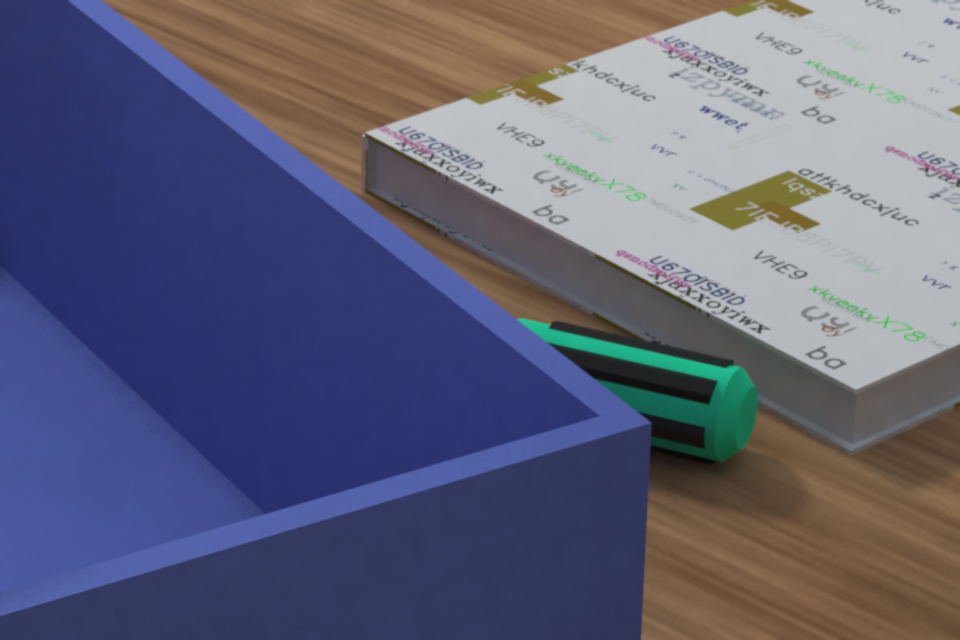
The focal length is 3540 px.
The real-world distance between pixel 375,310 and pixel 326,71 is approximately 24.3 centimetres.
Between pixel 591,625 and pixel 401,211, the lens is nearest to pixel 591,625.
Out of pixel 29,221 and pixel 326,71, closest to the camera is pixel 29,221.
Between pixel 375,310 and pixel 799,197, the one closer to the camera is pixel 375,310.
